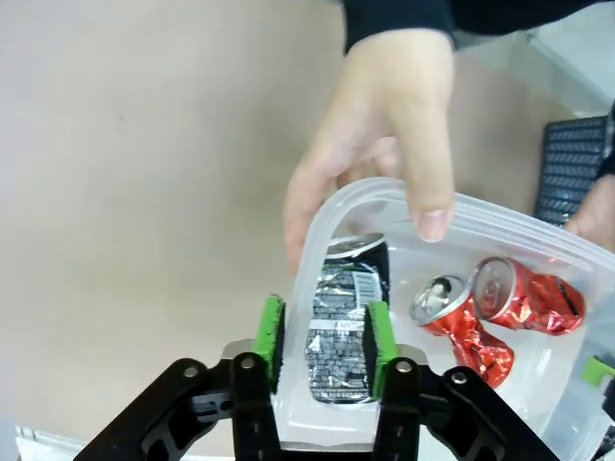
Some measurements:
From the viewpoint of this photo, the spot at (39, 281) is 0.331m away.
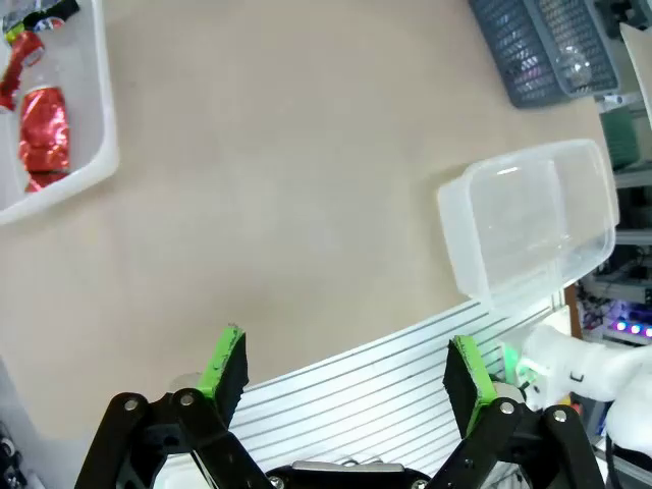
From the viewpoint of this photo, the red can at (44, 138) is 0.364m away.
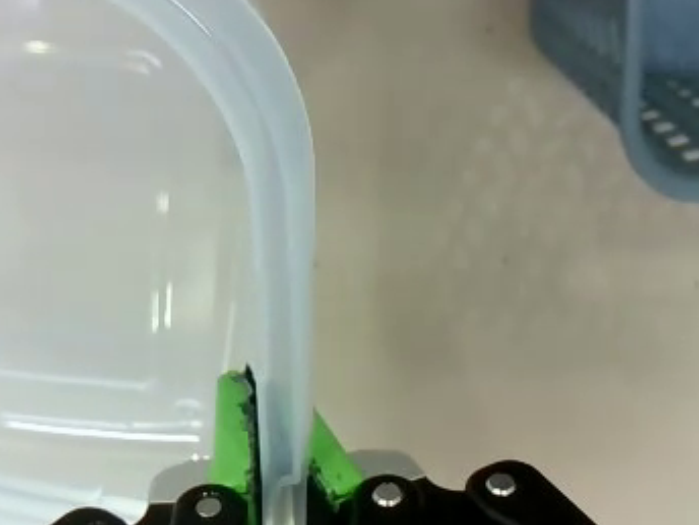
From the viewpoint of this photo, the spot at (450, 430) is 0.366m away.
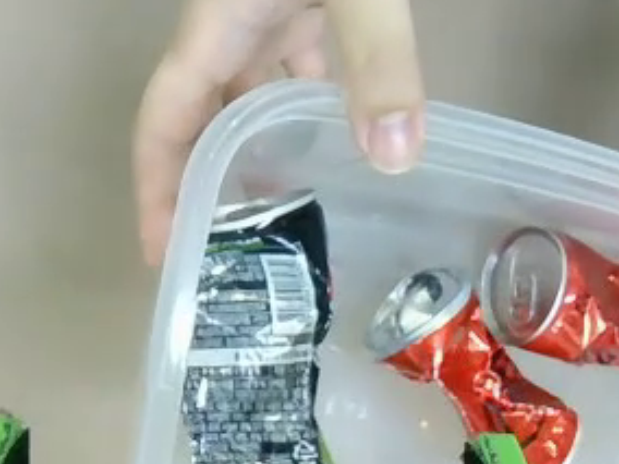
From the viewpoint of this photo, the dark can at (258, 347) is 0.245m away.
